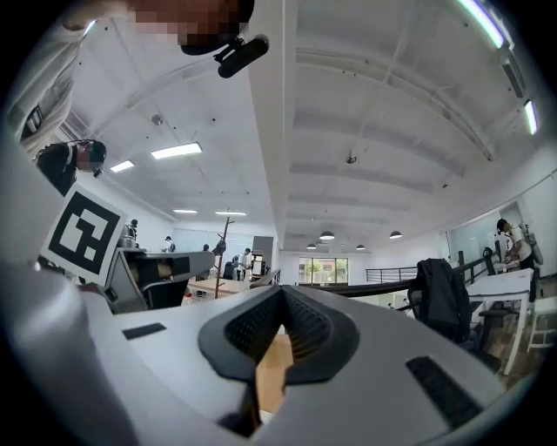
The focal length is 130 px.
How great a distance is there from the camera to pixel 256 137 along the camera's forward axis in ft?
8.598

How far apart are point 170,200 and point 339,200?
8111 mm

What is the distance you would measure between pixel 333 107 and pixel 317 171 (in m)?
1.802

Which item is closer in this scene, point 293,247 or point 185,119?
point 185,119

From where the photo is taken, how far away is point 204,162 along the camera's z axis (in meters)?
3.372

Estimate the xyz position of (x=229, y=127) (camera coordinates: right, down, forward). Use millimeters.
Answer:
(-1094, -2030, 2357)

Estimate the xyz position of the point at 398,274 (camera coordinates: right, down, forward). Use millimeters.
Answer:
(6056, 2688, 5198)

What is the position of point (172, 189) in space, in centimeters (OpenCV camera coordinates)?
(-475.1, -146.5, 478.0)

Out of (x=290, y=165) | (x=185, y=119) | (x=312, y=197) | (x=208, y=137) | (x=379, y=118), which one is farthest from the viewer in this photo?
(x=312, y=197)

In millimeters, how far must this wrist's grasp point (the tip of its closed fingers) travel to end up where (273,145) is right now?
1247

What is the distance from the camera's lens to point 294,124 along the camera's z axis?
88.00 inches

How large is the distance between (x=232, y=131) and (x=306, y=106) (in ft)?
5.343

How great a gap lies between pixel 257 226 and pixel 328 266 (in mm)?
4617

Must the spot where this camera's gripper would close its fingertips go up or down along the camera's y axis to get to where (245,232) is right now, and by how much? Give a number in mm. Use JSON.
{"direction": "down", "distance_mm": 390}

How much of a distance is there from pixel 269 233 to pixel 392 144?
5389 mm

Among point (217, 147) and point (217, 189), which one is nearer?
point (217, 147)

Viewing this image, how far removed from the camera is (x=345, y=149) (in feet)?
8.767

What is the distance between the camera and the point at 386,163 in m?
2.785

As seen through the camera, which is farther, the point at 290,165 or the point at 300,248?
the point at 300,248

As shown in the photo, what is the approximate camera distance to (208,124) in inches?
87.20

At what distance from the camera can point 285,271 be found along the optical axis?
7.130 meters

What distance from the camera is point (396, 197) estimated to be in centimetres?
406.9

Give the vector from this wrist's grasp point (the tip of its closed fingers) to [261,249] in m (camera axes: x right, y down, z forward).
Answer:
(-0.833, 1.134, 5.607)

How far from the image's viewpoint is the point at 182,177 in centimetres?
401.6

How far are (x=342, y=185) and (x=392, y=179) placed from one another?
1641 millimetres

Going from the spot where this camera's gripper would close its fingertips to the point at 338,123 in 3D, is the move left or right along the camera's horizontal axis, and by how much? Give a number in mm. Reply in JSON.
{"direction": "right", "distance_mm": 1118}

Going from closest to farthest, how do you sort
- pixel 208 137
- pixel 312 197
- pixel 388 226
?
pixel 208 137, pixel 312 197, pixel 388 226
